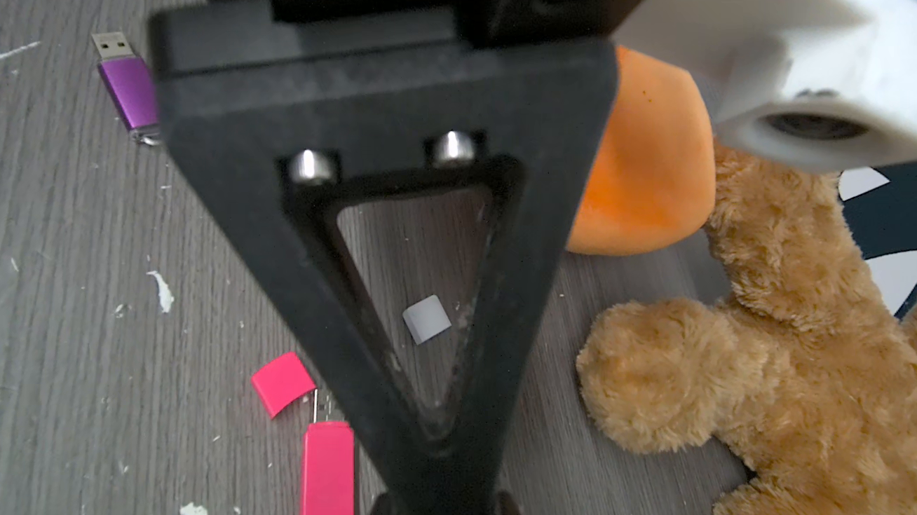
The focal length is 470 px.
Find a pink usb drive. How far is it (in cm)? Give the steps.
Pixel: (327, 462)
Endpoints: (302, 493), (354, 496)
Size in pixels = sqrt((354 - 302)**2 + (496 - 493)**2) = 52 px
True size ~ 1.8 cm
Depth = focal length * true size / size in pixels = 470 * 1.8 / 52 = 16.3 cm
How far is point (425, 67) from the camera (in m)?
0.064
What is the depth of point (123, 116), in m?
0.192
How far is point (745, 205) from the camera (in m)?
0.236
